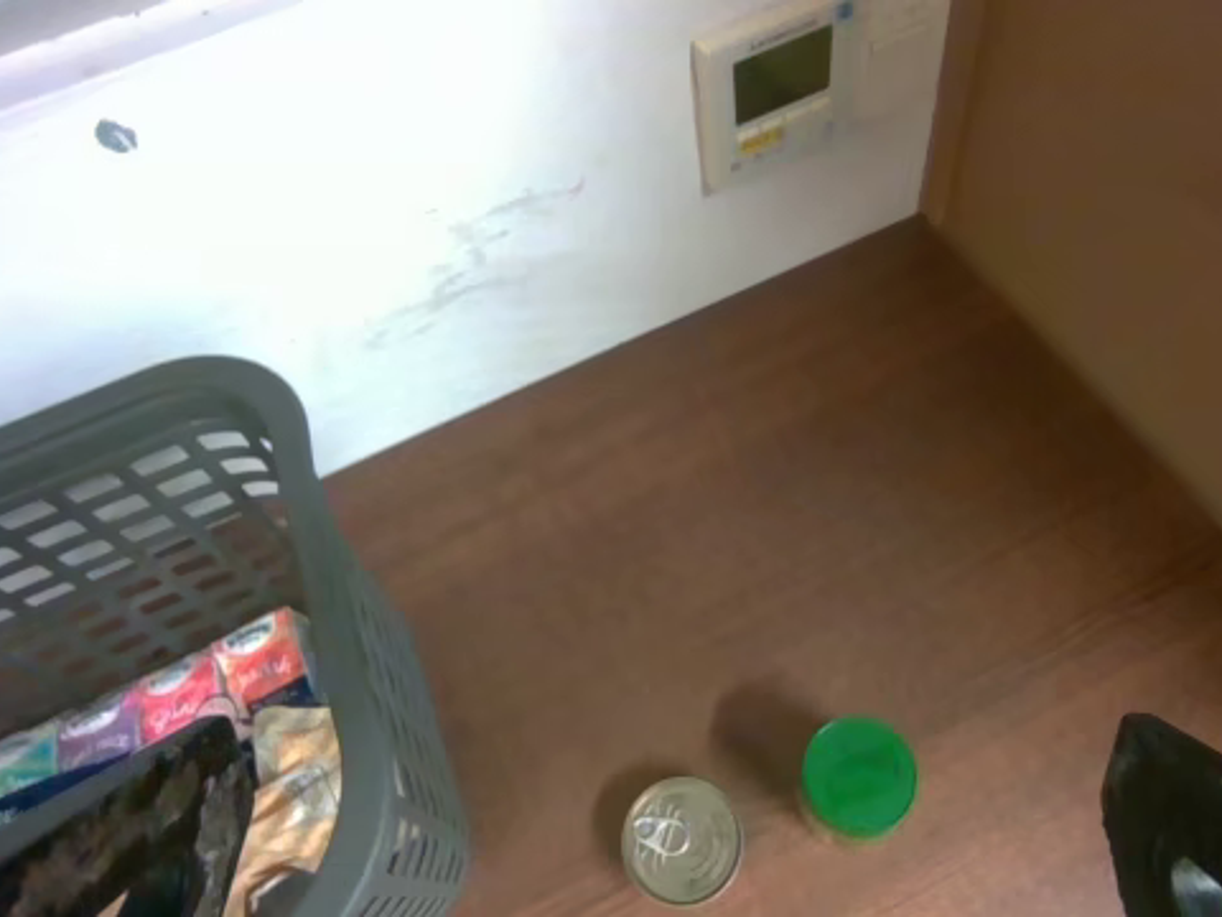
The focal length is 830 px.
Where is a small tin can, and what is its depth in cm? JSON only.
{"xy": [681, 829], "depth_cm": 51.8}
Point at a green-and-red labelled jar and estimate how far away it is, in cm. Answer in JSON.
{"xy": [856, 760], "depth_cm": 48.0}
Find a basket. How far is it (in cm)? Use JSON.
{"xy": [110, 531], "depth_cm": 46.5}
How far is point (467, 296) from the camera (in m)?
0.635
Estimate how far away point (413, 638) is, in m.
0.629
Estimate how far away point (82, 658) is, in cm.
53.2
